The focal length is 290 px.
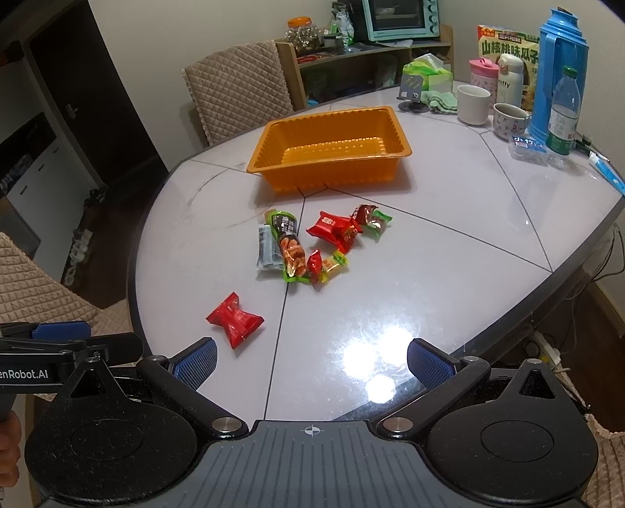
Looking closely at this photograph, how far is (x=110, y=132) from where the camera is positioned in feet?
7.21

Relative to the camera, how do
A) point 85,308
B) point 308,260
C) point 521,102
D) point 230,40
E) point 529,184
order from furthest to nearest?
point 230,40, point 85,308, point 521,102, point 529,184, point 308,260

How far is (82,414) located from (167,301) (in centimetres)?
41.1

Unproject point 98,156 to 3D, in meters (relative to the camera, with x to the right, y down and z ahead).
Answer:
(-2.303, -1.218, 2.332)

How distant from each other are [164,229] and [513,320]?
619mm

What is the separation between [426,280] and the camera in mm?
356

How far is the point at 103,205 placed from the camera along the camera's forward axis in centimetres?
229.7

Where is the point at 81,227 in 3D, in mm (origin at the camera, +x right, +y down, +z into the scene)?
(-2151, -401, 2059)

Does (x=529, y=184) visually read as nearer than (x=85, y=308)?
Yes

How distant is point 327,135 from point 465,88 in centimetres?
37.8

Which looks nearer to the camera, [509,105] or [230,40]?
[509,105]

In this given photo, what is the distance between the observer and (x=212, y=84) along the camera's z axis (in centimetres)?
105.3

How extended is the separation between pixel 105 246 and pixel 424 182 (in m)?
2.28

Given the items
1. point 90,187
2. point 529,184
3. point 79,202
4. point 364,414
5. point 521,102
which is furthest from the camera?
point 90,187

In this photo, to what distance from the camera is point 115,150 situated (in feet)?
7.74

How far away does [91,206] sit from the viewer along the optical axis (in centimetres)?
223.9

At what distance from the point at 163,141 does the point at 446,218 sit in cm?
152.4

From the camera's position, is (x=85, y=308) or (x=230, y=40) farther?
(x=230, y=40)

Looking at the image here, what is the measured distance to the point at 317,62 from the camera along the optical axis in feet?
3.29

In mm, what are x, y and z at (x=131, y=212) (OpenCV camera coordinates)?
(-1498, -474, 2034)

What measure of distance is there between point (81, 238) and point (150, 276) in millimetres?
2288

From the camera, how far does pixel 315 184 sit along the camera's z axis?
20.12 inches

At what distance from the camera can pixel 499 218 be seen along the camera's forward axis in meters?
0.39
